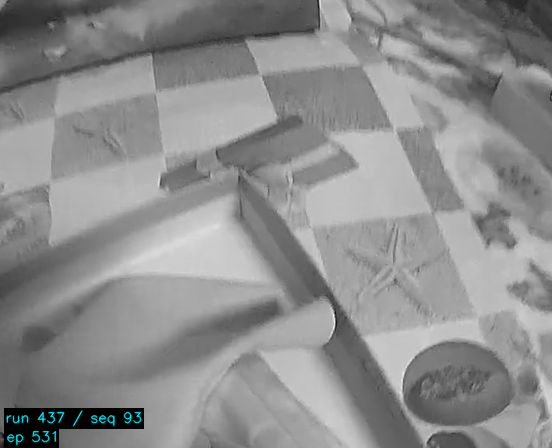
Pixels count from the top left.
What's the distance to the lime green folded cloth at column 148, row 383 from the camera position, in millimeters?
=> 149
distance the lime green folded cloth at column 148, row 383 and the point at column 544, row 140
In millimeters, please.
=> 273
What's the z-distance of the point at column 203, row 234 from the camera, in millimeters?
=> 251
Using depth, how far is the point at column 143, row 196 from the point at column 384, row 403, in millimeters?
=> 160
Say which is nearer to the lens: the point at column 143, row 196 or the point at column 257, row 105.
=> point at column 143, row 196
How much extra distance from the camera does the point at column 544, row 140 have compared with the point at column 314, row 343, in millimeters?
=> 109
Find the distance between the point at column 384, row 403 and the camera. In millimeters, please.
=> 183
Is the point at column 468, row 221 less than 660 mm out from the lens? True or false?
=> True.
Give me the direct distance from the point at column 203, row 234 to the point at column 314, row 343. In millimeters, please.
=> 92
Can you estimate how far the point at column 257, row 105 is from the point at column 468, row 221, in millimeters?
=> 136
